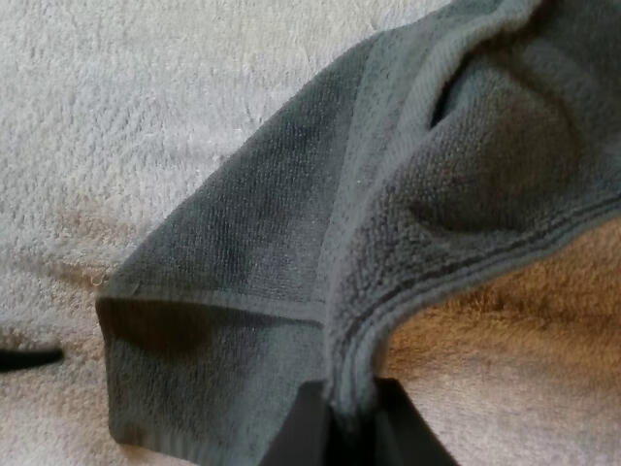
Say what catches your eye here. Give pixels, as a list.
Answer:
- towel (292,215)

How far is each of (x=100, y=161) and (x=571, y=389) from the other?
271 millimetres

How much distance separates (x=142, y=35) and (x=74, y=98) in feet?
0.180

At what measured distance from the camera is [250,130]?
30.6cm

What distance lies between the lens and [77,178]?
34.1 cm

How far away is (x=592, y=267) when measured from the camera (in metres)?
0.268

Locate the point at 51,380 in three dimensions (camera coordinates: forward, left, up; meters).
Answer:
(0.352, 0.157, -0.081)

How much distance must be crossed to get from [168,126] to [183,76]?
28 mm

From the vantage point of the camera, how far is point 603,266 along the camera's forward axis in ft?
0.874

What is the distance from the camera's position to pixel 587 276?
269mm

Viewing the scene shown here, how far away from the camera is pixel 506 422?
0.281 metres

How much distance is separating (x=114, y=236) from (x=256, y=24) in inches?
5.53

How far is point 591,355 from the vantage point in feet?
0.887

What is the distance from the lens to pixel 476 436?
11.25 inches

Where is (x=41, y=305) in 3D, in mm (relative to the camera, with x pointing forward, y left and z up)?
(352, 163, -37)
